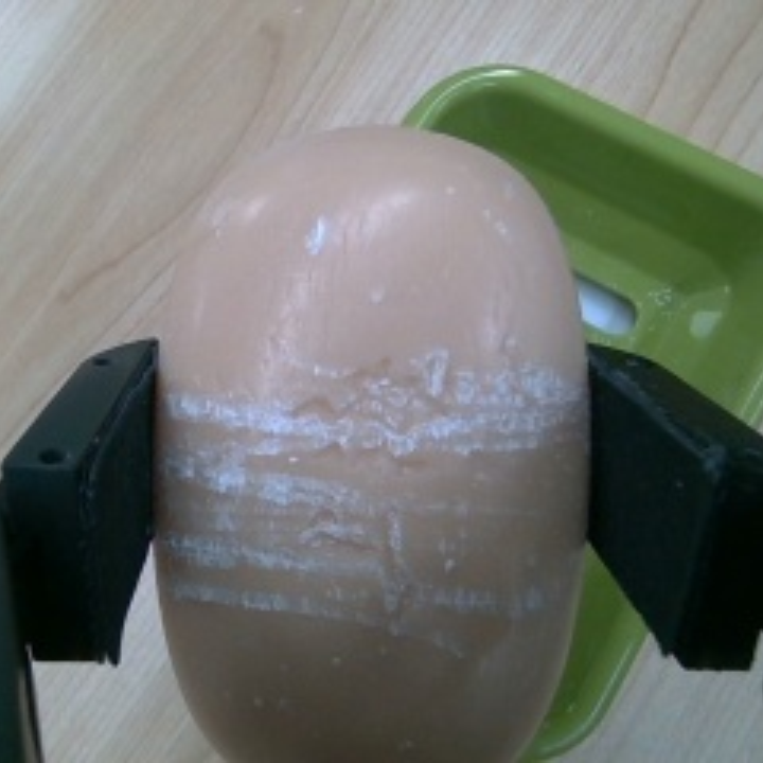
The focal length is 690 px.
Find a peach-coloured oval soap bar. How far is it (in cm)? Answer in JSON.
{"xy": [373, 414], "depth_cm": 7.2}
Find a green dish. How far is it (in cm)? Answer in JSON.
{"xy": [691, 240], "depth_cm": 15.6}
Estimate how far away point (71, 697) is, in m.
0.172
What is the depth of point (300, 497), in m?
0.073
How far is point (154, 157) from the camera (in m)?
0.193
